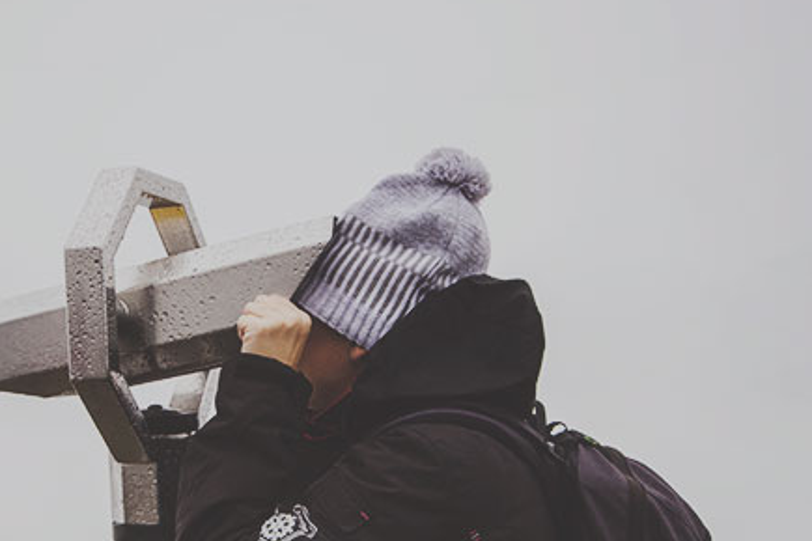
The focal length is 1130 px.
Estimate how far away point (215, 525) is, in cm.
104.4
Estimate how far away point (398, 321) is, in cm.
108.5
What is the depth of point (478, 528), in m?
1.01
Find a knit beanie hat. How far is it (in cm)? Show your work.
Location: (400, 247)
Edge pixels: (320, 319), (484, 166)
Size in the image = sqrt((484 - 320)^2 + (319 - 166)^2) = 224 px
True size: about 22.3 cm
Distance from the camera = focal length * true size / size in the image = 1130 * 22.3 / 224 = 112.5 cm
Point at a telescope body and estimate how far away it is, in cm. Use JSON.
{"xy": [146, 314], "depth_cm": 129.9}
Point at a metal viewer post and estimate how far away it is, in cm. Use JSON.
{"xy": [146, 499], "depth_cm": 142.2}
